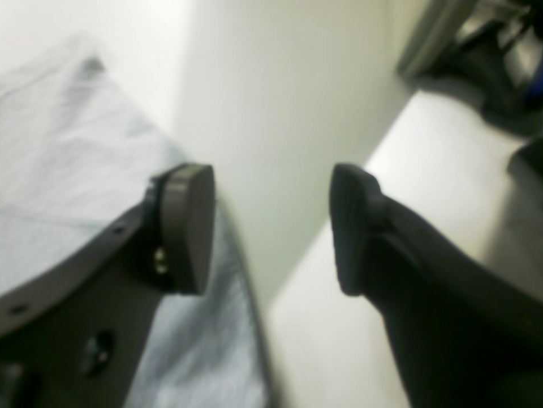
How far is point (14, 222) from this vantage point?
22.4 cm

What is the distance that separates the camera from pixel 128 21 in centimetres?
26.7

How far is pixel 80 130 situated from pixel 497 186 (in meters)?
0.32

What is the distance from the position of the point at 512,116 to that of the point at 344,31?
5.81 inches

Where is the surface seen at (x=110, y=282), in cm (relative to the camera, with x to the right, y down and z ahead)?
(-3.6, 1.7, 6.9)

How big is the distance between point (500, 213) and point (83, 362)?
10.11 inches

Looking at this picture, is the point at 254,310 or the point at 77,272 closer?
the point at 77,272

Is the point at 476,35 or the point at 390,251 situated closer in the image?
the point at 390,251

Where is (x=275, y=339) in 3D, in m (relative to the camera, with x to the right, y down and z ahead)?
(0.003, 0.087, 0.199)

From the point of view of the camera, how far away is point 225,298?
0.21m

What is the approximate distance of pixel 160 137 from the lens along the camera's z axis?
9.42 inches

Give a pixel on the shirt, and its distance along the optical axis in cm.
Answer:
(21, 198), 22.8 cm

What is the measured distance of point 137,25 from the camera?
0.27 m

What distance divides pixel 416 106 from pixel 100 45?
266 mm

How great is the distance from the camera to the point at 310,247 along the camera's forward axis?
0.21 meters

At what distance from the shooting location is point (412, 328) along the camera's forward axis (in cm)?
7.1

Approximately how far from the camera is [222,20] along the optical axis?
0.27 metres

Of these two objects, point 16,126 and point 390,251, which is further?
point 16,126
